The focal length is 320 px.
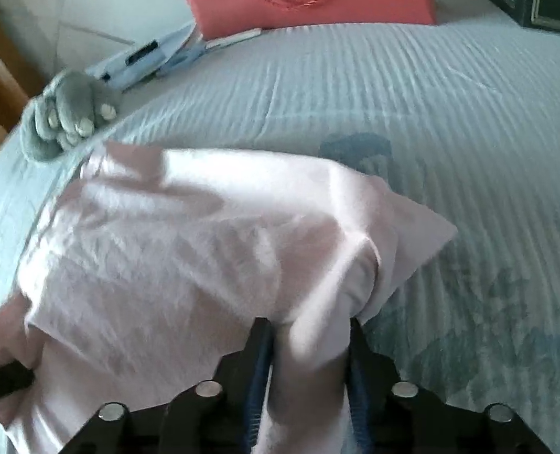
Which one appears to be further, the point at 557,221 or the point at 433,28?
the point at 433,28

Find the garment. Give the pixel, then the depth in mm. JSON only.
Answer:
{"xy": [181, 257], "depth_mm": 155}

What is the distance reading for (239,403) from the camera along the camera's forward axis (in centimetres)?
7.1

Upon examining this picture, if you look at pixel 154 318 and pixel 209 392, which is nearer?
pixel 209 392

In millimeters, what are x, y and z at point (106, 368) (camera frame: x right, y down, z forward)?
(-90, 70, 135)

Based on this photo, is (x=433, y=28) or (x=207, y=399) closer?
(x=207, y=399)

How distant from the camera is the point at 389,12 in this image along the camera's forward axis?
0.26m

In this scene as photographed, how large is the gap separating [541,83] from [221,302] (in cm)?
27.7

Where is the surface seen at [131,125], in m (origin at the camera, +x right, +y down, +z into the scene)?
(-0.144, -0.099, 0.277)

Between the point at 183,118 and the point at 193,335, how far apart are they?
18.6 centimetres

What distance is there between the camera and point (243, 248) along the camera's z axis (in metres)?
0.14

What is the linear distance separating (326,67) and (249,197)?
14.6 cm

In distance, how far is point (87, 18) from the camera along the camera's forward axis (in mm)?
488

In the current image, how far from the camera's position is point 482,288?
115 millimetres

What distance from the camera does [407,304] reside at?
0.401ft

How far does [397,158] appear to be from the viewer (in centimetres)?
16.6

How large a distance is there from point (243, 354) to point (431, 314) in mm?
77

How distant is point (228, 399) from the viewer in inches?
2.88
